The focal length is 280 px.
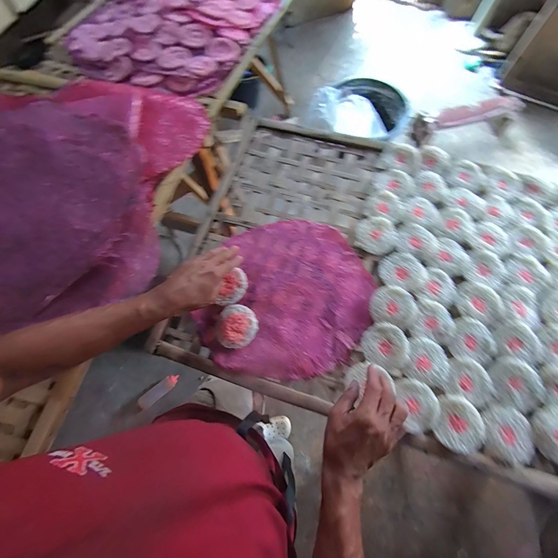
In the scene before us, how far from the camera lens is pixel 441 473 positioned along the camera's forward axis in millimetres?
1152

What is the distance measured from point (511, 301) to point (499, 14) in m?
2.412

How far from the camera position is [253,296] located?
54.2cm

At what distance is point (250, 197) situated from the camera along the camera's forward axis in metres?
0.618

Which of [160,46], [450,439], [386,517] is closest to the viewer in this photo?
[450,439]

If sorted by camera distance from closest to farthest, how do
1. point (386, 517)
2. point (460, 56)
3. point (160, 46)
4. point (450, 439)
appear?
1. point (450, 439)
2. point (160, 46)
3. point (386, 517)
4. point (460, 56)

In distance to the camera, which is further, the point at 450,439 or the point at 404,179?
the point at 404,179

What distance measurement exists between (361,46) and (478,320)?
236.4 cm

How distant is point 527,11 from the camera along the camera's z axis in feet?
5.875

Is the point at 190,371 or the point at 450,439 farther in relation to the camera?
the point at 190,371

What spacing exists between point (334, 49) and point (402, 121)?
38.64 inches

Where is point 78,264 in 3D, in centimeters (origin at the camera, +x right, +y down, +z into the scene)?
(-32.2, -2.4, 44.7)

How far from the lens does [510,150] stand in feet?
5.691

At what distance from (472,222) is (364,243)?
8.78 inches

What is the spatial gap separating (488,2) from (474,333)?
2.487 meters

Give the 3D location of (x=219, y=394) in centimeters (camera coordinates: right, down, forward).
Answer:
(-13.4, 26.3, 63.1)

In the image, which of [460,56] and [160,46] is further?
[460,56]

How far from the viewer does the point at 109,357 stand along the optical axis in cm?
132.1

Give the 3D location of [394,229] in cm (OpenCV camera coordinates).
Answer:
(23.3, -10.0, 56.5)

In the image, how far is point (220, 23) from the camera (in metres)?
0.760

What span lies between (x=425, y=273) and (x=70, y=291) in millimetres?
616

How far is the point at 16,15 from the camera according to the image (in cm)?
122.3

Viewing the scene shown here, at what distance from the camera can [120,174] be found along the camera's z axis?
0.499m
